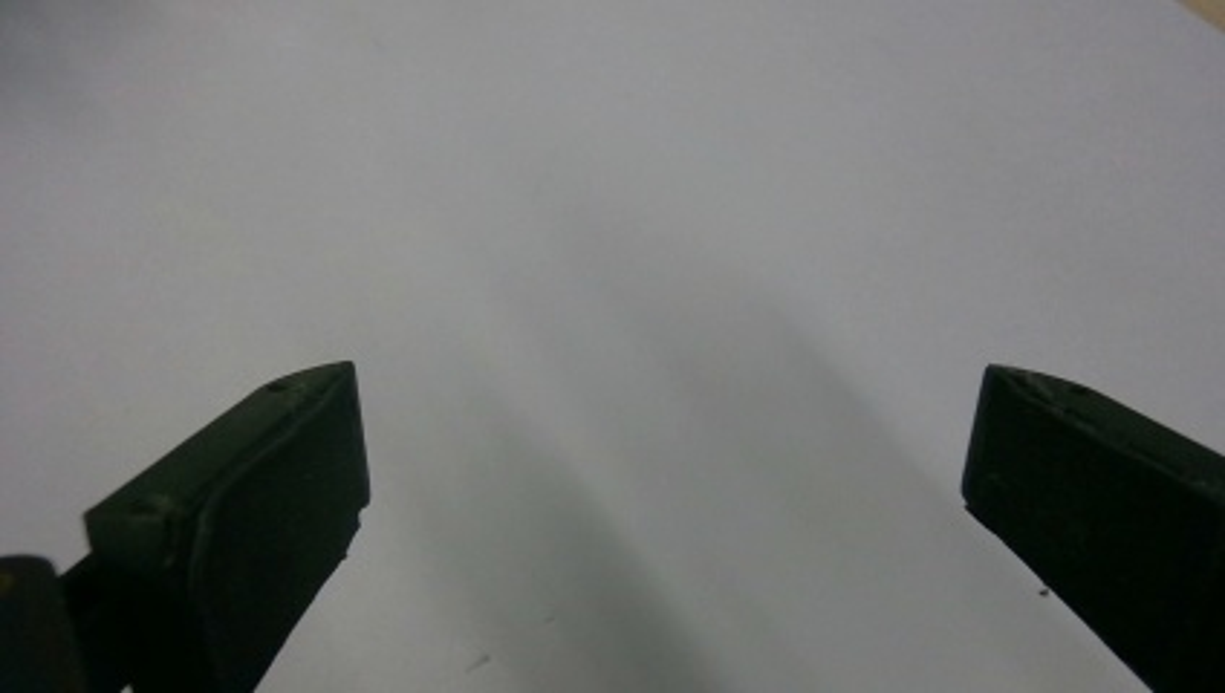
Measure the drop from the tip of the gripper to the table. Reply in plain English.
The tool tip's height over the table is 6.6 centimetres.

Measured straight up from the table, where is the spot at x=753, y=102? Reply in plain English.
The spot at x=753, y=102 is 0.0 centimetres above the table.

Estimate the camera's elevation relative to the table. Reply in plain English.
The camera is 17.1 centimetres above the table.

